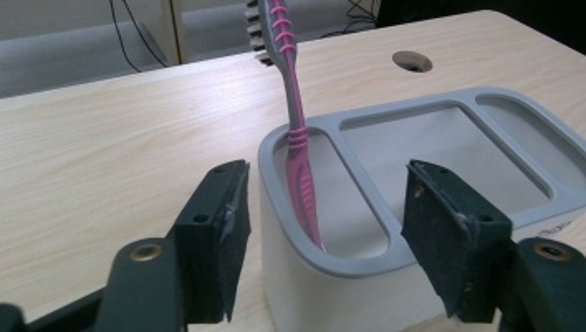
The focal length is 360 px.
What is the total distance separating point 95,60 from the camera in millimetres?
1473

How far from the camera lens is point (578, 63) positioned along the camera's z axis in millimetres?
468

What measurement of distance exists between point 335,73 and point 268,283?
273mm

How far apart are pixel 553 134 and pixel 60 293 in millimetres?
284

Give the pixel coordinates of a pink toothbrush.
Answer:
(293, 119)

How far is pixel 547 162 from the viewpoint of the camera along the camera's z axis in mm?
178

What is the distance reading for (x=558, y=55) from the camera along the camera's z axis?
0.481 m

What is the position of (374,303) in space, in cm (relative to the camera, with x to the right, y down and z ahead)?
(3.2, 5.4, 14.1)

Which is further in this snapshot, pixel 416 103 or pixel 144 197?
pixel 144 197

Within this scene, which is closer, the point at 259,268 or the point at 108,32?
the point at 259,268

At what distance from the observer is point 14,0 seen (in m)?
1.080

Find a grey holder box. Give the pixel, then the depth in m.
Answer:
(454, 147), 0.214 m

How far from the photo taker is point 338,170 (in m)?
0.173

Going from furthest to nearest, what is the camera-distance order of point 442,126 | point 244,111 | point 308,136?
point 244,111 > point 442,126 > point 308,136

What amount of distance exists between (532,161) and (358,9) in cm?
217.2

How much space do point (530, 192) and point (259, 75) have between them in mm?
288

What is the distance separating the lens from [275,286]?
17.7cm

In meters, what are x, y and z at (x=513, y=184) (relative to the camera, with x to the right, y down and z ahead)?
(0.103, 0.009, 0.167)

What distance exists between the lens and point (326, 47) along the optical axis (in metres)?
0.440
